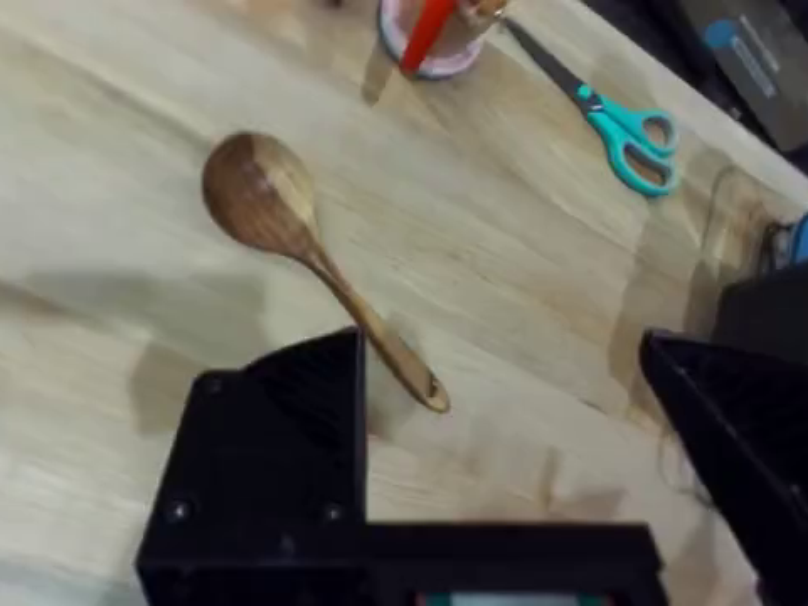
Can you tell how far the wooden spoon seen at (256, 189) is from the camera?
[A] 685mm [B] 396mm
[B]
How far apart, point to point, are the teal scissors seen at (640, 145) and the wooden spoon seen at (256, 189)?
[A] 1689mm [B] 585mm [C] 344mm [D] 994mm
[C]
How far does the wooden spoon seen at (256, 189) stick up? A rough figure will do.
18mm.
